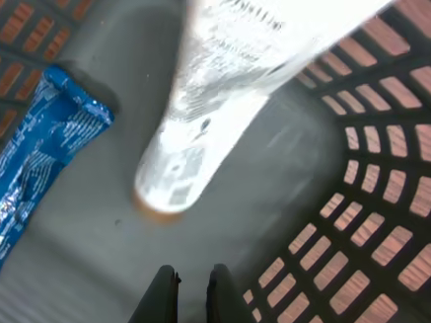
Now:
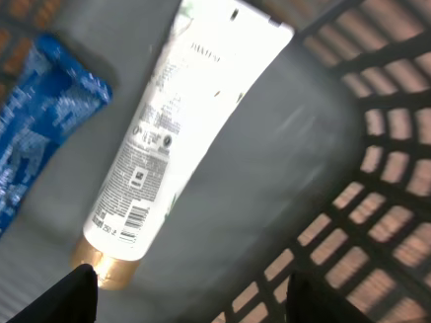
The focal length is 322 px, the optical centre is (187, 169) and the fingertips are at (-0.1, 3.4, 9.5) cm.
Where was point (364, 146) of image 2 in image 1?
[345, 160]
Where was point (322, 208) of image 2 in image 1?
[309, 218]
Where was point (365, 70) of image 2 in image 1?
[340, 92]
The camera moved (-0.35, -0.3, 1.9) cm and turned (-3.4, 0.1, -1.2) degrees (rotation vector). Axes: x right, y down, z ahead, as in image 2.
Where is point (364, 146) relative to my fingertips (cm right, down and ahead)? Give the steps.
Same point in image 1: (345, 160)
Lens distortion: small
Corrected for the turn = (345, 160) rotated by (3.4, -0.1, 1.2) degrees = (345, 144)
Disparity in x = 345 − 364 = -19 px
Pixels from centre = 345 − 187 = 158 px
Depth = (focal length × move right − pixels from centre × move ahead) / disparity = (322 × (-0.35) − 158 × 1.9) / (-19) = (-112.7 − 300.2) / (-19) = -412.9 / (-19) = 21.7 cm
Right of the camera = (x − centre x) × depth / focal length = (364 − 187) × 21.7 / 322 = 11.9 cm
Down from the camera = (y − centre y) × depth / focal length = (146 − 169) × 21.7 / 322 = -1.5 cm
Offset = (right, down, depth) − fingertips = (11.9, -1.5, 21.7) − (-0.1, 3.4, 9.5) = (12.0, -4.9, 12.2) cm
Between the fingers? no
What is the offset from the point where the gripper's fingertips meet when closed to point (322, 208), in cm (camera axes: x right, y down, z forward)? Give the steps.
Same point in image 1: (309, 218)
Lens distortion: small
Corrected for the turn = (309, 218) rotated by (3.4, -0.1, 1.2) degrees = (307, 201)
Disparity in x = 307 − 322 = -15 px
Pixels from centre = 307 − 187 = 120 px
Depth = (focal length × move right − pixels from centre × move ahead) / disparity = (322 × (-0.35) − 120 × 1.9) / (-15) = (-112.7 − 228) / (-15) = -340.7 / (-15) = 22.7 cm
Right of the camera = (x − centre x) × depth / focal length = (322 − 187) × 22.7 / 322 = 9.5 cm
Down from the camera = (y − centre y) × depth / focal length = (208 − 169) × 22.7 / 322 = 2.7 cm
Offset = (right, down, depth) − fingertips = (9.5, 2.7, 22.7) − (-0.1, 3.4, 9.5) = (9.6, -0.7, 13.2) cm
Between the fingers? no
